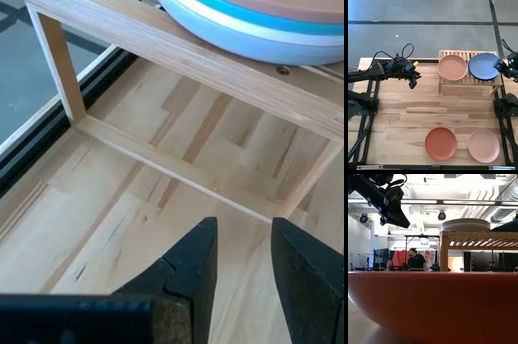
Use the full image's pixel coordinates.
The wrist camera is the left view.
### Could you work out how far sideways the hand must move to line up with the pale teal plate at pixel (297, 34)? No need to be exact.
3 cm right

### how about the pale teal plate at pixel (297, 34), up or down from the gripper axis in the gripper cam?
up

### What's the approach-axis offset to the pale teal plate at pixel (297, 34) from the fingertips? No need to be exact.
9 cm

